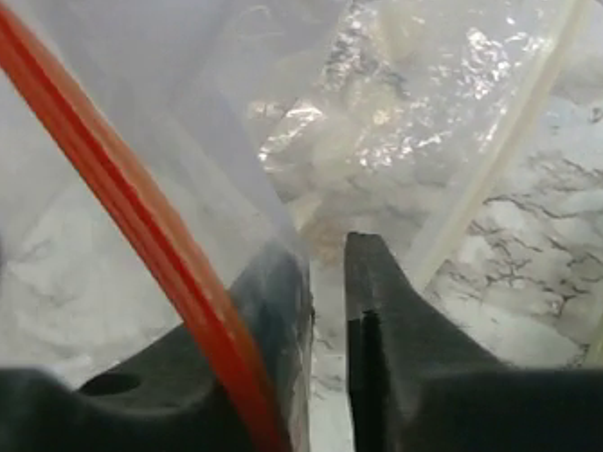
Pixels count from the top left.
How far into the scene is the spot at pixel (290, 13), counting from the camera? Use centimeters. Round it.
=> around 38 cm
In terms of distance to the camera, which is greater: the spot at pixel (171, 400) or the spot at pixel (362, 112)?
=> the spot at pixel (362, 112)
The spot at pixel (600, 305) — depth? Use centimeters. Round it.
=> around 37 cm
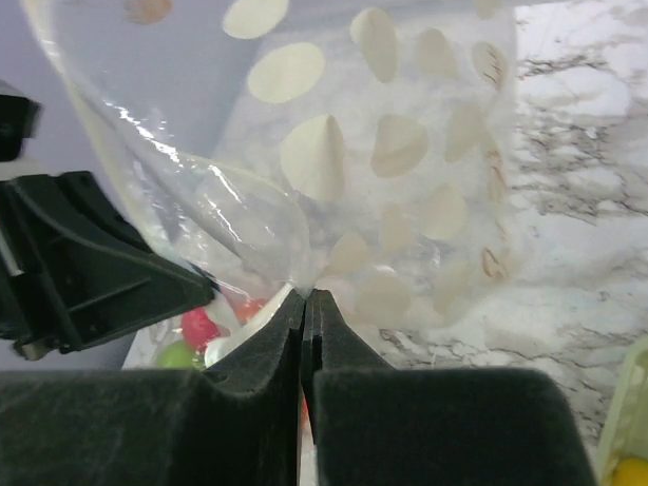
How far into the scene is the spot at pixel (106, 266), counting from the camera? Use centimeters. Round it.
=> around 23 cm
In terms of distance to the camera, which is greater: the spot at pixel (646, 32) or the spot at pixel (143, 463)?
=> the spot at pixel (646, 32)
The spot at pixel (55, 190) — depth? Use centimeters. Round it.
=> around 23 cm
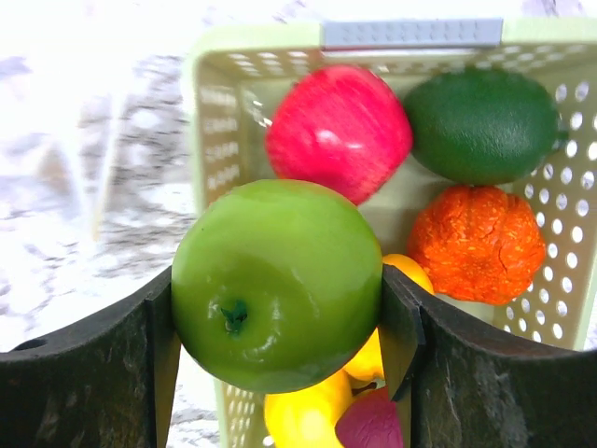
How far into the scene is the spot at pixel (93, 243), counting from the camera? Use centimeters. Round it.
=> around 29 cm
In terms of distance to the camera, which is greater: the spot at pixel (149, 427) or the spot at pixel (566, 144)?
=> the spot at pixel (566, 144)
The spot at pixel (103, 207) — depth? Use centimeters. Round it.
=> around 28 cm
